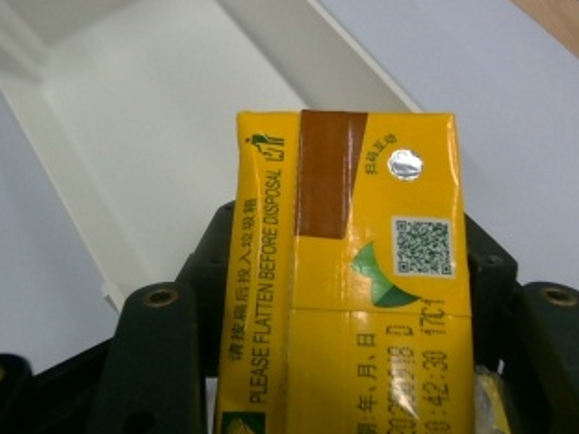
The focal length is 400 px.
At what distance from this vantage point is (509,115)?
308mm

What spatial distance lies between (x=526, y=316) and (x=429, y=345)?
1.7 cm

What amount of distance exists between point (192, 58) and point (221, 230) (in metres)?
0.299

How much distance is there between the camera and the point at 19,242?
0.998 feet

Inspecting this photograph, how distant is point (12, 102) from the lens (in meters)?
0.313

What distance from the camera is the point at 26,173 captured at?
0.322 meters

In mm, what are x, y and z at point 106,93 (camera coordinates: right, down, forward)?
(-150, -102, 340)

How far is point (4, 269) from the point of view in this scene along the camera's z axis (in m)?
0.298

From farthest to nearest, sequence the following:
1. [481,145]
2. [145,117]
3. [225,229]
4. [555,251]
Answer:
[145,117] → [481,145] → [555,251] → [225,229]

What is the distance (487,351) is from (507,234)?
23.0cm

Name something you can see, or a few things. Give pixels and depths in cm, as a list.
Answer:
- yellow drink carton [347,273]: 7.3 cm

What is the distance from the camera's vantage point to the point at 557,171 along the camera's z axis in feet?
0.947

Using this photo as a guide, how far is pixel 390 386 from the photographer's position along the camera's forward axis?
0.220ft

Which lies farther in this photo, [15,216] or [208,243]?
[15,216]

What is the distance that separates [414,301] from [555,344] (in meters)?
0.022

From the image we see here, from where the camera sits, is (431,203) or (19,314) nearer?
(431,203)

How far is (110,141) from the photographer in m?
0.324

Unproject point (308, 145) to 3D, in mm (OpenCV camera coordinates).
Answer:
(4, -14, 81)
